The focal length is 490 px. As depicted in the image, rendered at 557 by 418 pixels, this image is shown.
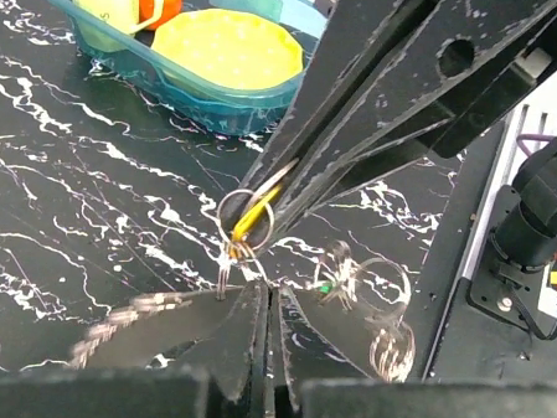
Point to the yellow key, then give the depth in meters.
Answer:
[252,218], 0.140 meters

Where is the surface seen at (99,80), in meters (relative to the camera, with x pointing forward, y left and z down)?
(0.620, 0.227, -0.163)

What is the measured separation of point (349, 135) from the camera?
130 mm

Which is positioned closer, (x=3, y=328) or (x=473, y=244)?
(x=3, y=328)

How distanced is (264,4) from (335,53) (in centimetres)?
61.8

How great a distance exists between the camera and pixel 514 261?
20.51 inches

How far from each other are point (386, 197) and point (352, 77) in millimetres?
457

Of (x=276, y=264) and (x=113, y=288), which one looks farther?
(x=276, y=264)

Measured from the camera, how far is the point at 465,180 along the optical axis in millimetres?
621

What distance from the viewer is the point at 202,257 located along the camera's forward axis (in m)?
0.476

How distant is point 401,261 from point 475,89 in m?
0.391

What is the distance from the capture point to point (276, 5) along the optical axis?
0.687 meters

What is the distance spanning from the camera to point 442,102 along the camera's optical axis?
0.501 feet

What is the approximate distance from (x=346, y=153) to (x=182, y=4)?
2.250ft

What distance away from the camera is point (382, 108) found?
12.6cm

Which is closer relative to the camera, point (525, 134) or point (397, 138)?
point (397, 138)

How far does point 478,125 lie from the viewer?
6.38 inches

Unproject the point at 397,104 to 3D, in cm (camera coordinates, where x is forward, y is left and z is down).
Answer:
(12.4, -3.0, -2.6)
